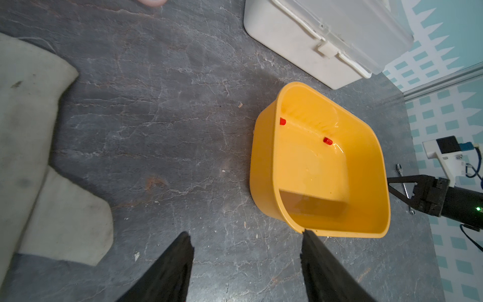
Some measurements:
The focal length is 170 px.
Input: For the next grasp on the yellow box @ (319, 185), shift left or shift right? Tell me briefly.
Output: The yellow box @ (319, 185) is positioned to the gripper's right.
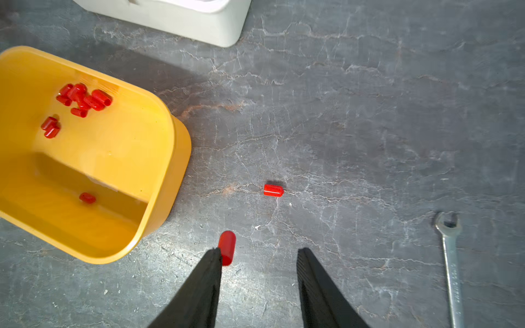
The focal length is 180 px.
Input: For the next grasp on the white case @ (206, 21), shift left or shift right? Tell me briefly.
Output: The white case @ (206, 21) is positioned to the gripper's left.
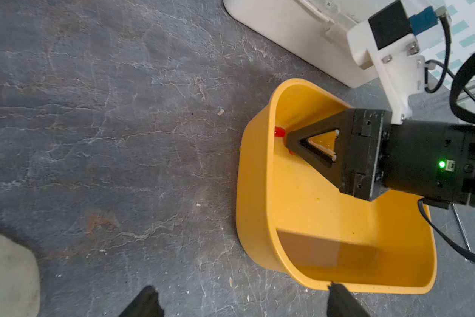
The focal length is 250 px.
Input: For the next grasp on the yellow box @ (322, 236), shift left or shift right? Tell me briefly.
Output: The yellow box @ (322, 236) is positioned to the gripper's right.
